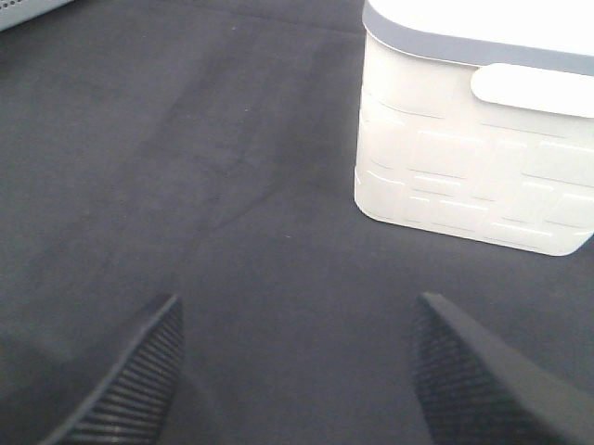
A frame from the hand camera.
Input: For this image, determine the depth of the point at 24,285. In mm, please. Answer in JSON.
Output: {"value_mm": 390}
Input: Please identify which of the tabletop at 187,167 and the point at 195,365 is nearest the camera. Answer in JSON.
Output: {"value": "point at 195,365"}
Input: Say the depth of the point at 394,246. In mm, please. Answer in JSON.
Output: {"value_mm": 433}
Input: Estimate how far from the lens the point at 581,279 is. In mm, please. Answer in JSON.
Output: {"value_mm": 420}
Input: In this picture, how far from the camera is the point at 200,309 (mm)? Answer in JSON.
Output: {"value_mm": 383}
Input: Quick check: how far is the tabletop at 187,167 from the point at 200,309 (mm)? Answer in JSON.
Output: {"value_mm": 164}
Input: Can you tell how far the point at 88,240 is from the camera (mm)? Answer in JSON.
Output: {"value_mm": 420}
